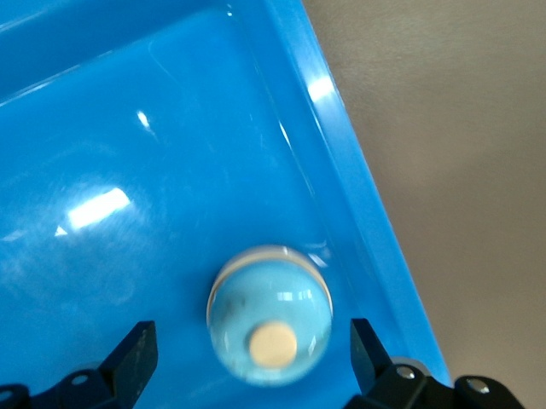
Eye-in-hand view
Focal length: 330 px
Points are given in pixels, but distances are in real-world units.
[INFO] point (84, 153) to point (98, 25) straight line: 61 millimetres
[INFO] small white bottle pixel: no small white bottle in view
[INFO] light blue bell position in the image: (269, 328)
